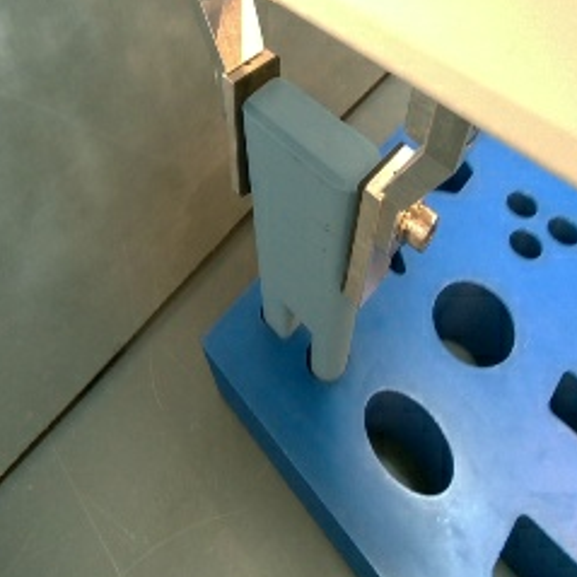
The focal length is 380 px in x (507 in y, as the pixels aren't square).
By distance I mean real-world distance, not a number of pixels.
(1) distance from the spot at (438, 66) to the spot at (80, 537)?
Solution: roughly 10.2 in
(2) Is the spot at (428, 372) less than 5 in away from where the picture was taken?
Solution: no
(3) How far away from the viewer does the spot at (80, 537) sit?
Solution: I'd estimate 8.7 in.
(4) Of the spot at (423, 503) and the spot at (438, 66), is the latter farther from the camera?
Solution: no
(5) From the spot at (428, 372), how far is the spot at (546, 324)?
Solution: Estimated: 2.8 in.
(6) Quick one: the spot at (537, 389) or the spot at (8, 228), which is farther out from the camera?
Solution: The spot at (8, 228) is further away.
